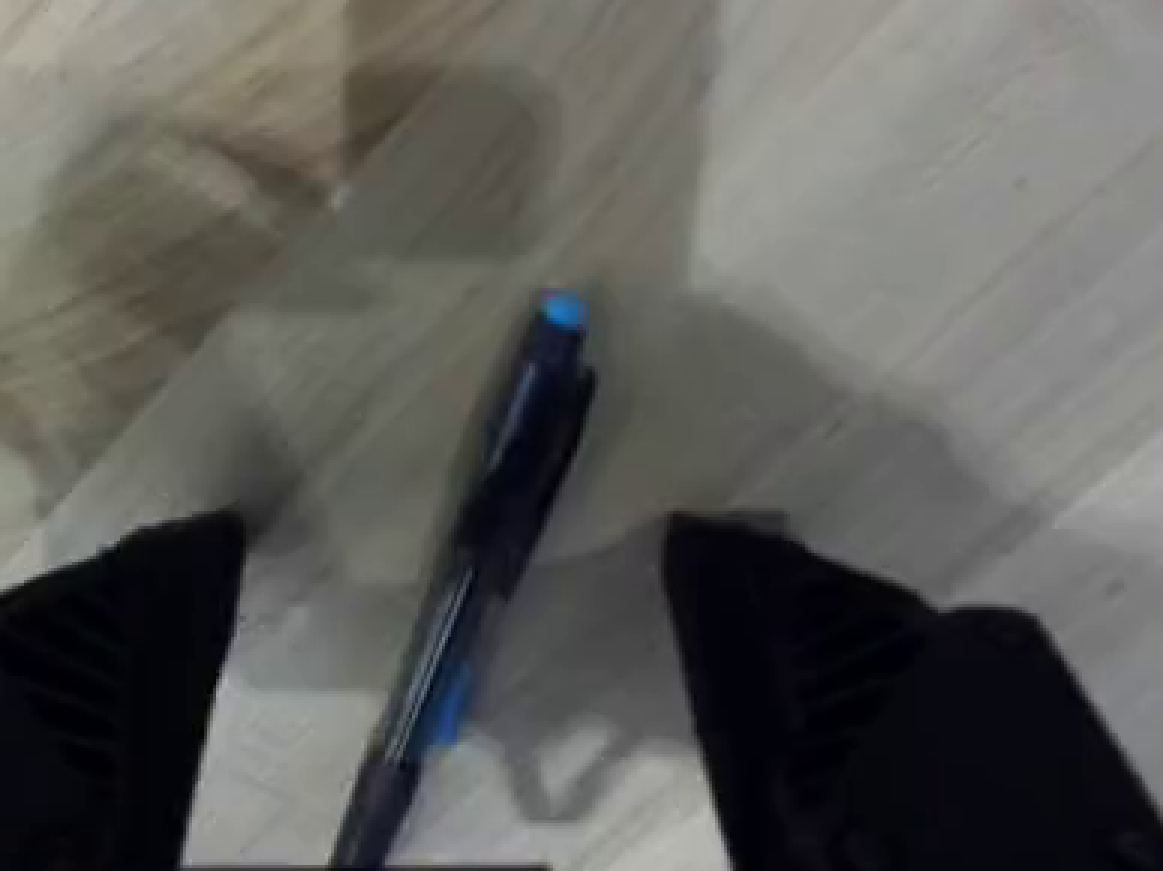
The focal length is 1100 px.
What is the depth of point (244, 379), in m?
0.193
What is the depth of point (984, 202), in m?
0.180
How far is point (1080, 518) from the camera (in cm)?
20.2
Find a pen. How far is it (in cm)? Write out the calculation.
Location: (488, 554)
Opposite edges: (434, 572), (510, 600)
Apparent size = sqrt((510 - 434)^2 + (600 - 572)^2) = 81 px
Actual size: about 1.5 cm
Distance from the camera = focal length * actual size / apparent size = 1100 * 1.5 / 81 = 20.4 cm
